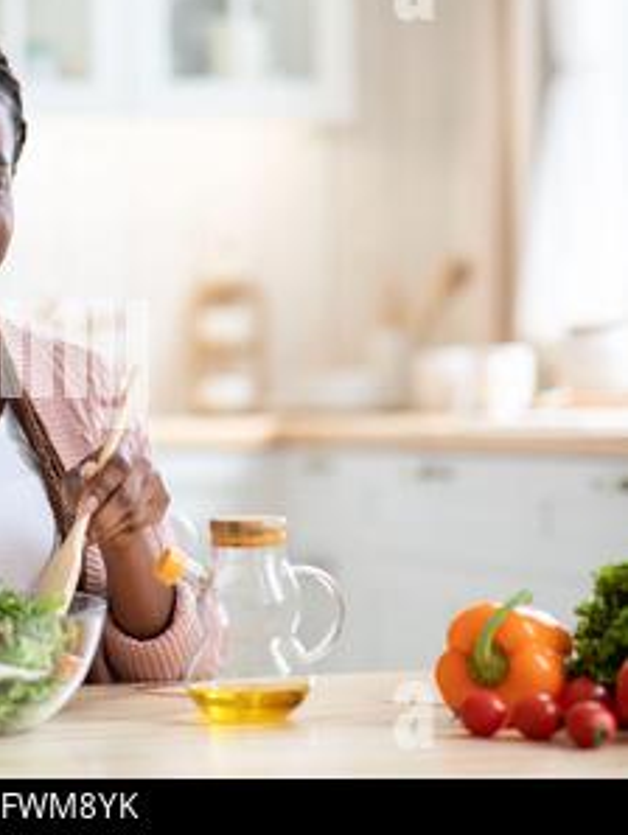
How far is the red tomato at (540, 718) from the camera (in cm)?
203.3
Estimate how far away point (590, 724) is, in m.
1.992
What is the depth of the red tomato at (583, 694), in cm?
205.2
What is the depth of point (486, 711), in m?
2.044
